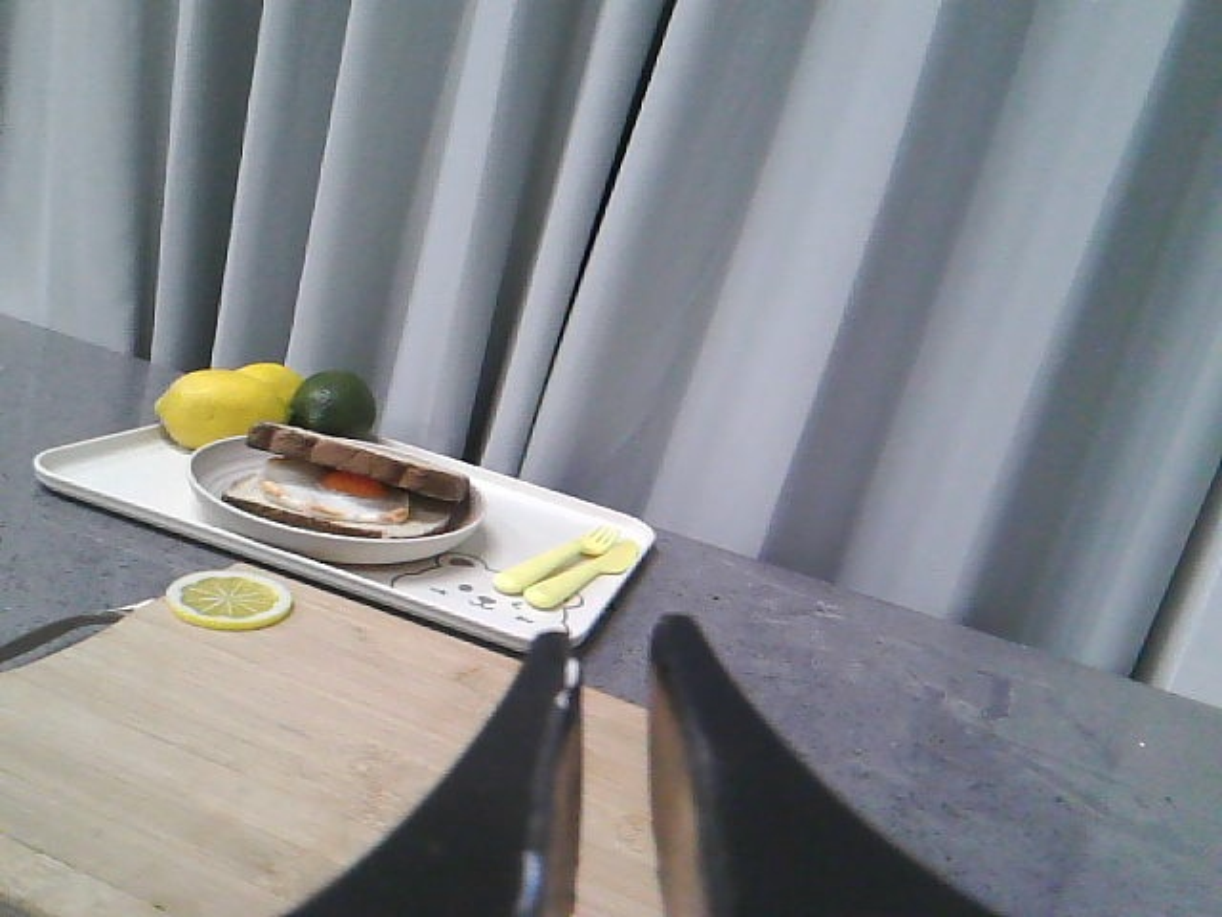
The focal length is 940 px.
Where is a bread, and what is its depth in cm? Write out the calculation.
Location: (371, 459)
Endpoints: (253, 428), (466, 488)
Apparent size = √((466 − 253)² + (488 − 428)²) = 221 px
Physical size ≈ 14.2 cm
Distance from the camera = focal length × physical size ÷ apparent size = 940 × 14.2 ÷ 221 = 60.4 cm
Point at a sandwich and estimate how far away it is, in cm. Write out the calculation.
Location: (319, 482)
Endpoints: (260, 469), (464, 511)
Apparent size = √((464 − 260)² + (511 − 469)²) = 208 px
Physical size ≈ 13.9 cm
Distance from the camera = focal length × physical size ÷ apparent size = 940 × 13.9 ÷ 208 = 62.8 cm
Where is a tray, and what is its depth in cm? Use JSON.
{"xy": [128, 472], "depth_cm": 64.6}
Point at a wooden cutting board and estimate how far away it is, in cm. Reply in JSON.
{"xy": [193, 768], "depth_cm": 35.4}
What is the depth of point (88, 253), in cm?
92.3
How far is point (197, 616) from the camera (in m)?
0.453
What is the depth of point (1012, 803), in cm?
51.1
